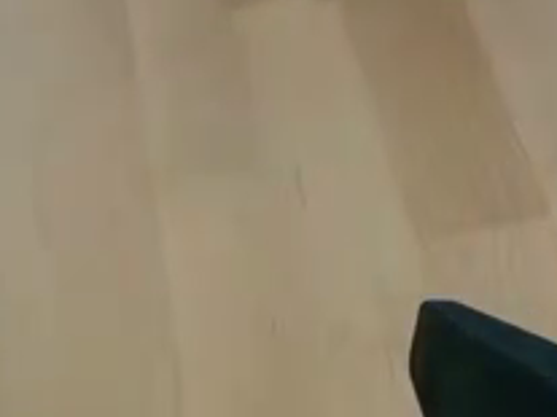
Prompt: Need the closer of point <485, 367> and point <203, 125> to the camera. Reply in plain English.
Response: Point <485, 367> is closer.

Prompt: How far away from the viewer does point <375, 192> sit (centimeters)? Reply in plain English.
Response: Looks like 36.3 cm.

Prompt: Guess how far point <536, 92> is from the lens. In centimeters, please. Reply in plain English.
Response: Close to 37.6 cm.

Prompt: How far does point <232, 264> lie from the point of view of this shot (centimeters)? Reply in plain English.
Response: Its depth is about 35.5 cm.

